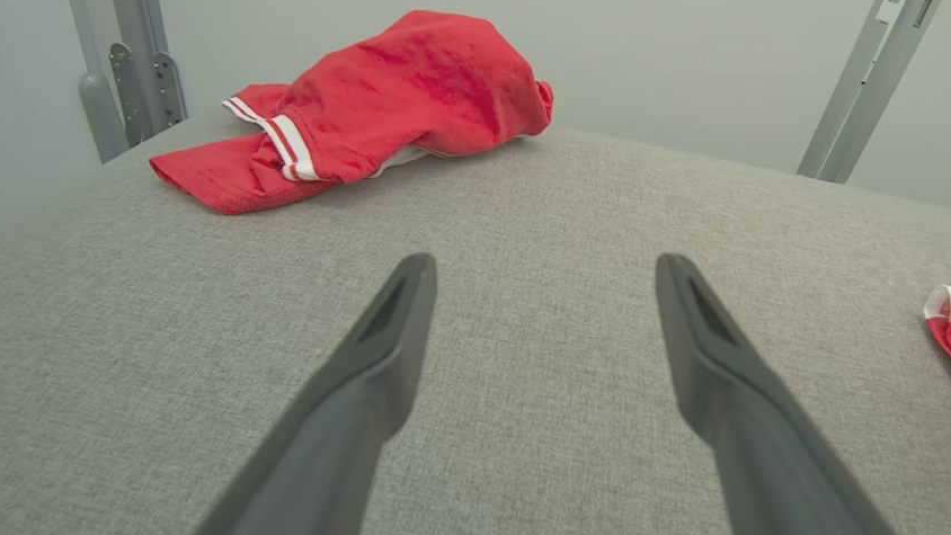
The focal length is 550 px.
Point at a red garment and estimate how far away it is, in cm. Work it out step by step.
Position in the image: (430, 91)
Opposite edges: (150, 161), (525, 61)
Span in the image = sqrt((525 - 150)^2 + (161 - 61)^2) = 388 px
Actual span: about 24.1 cm
Distance = focal length * actual span / span in the image = 550 * 24.1 / 388 = 34.2 cm
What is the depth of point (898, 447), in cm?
23.2
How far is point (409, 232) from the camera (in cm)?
31.1
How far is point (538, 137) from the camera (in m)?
0.45
